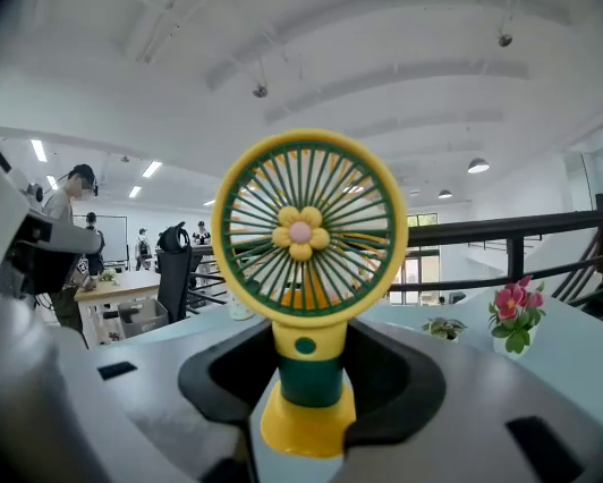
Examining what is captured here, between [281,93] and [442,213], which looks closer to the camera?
[281,93]

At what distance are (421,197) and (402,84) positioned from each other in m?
4.095

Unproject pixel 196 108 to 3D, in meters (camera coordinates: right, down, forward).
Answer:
(-1.585, -1.918, 1.903)

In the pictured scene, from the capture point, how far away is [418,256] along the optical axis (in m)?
5.895

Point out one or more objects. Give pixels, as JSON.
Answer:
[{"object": "fan", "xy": [310, 232]}]

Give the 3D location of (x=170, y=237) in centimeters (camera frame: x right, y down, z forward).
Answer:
(-76.5, -1.4, 87.7)

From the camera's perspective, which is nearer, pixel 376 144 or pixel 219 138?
pixel 219 138

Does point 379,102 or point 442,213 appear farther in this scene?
point 442,213

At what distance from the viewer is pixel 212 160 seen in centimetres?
233.3

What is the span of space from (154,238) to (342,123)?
5.982 metres

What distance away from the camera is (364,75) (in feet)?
6.485

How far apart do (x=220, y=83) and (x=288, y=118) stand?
158.0 cm

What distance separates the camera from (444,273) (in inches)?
195.66

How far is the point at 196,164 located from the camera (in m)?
2.126

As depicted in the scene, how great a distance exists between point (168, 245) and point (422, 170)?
20.790 ft

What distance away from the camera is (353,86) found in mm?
2236

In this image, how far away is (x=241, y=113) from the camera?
2622 mm

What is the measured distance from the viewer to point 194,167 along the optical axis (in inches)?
82.83
